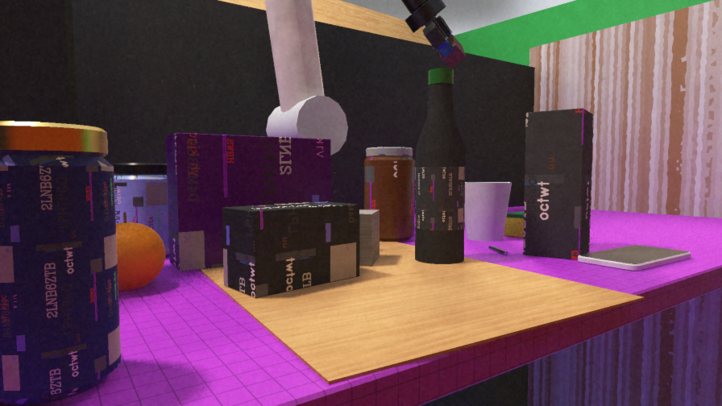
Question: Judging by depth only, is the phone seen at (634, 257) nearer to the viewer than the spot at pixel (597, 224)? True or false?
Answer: True

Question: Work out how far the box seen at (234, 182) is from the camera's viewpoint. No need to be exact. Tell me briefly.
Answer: The box seen at (234, 182) sits 525 millimeters from the camera.

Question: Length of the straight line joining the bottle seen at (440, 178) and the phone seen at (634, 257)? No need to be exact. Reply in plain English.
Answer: Straight-line distance, the bottle seen at (440, 178) to the phone seen at (634, 257): 253 millimeters.

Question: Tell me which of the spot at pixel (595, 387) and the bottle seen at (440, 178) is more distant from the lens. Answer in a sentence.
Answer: Checking the spot at pixel (595, 387) against the bottle seen at (440, 178), the farther from the camera turns out to be the spot at pixel (595, 387).

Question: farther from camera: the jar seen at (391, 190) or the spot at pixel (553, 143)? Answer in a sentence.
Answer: For the jar seen at (391, 190) versus the spot at pixel (553, 143), the deeper object is the jar seen at (391, 190).

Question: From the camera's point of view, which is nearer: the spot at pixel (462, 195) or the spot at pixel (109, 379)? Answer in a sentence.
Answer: In the depth comparison of the spot at pixel (462, 195) and the spot at pixel (109, 379), the closer one is the spot at pixel (109, 379).

